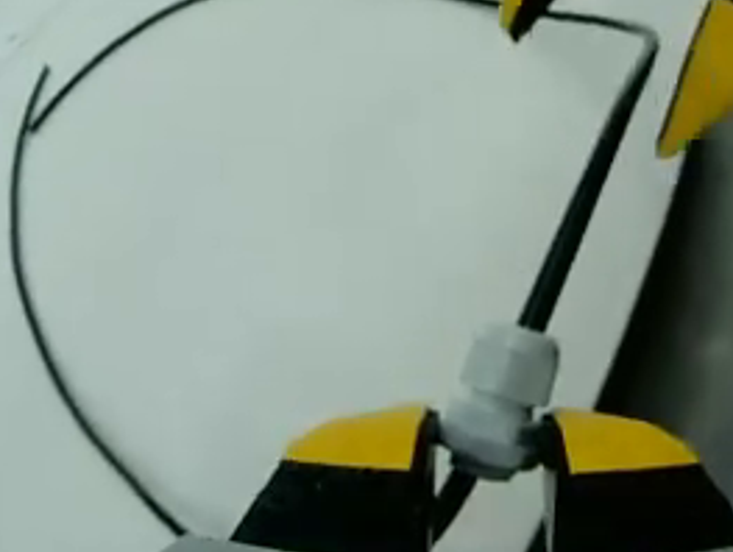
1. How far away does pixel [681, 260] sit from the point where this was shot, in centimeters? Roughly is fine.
26
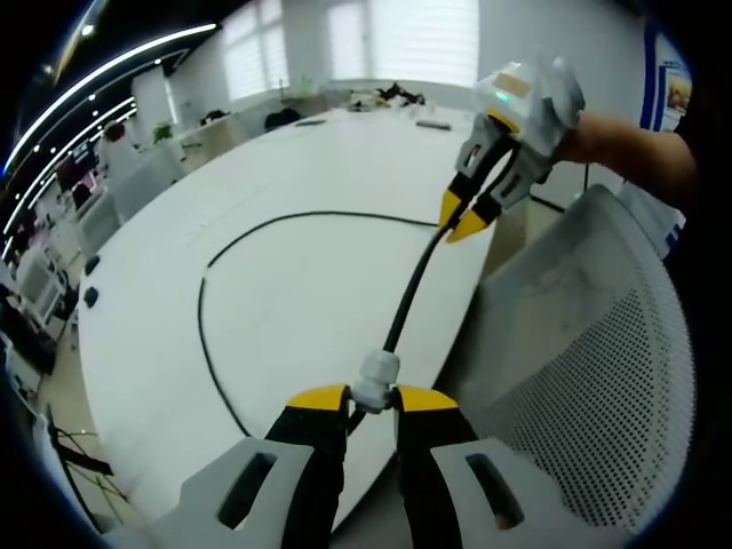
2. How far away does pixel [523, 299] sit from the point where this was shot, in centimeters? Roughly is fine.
24
